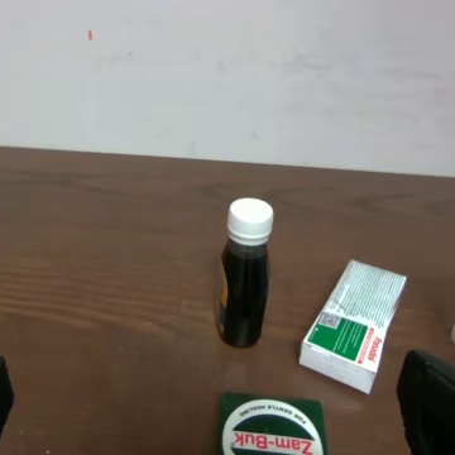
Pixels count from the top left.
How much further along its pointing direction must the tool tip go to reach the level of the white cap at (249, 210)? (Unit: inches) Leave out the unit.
6.9
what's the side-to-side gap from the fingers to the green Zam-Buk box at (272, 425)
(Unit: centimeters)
right: 4.5
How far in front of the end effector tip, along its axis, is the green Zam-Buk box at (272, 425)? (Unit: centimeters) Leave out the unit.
9.1
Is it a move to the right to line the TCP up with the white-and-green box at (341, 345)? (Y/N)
Y
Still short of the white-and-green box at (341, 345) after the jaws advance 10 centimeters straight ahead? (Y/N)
Y
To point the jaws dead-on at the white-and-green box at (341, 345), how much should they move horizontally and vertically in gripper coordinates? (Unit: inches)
right: 4.0 / down: 5.0
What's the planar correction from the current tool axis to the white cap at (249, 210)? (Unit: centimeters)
right: 3.6 / down: 3.6
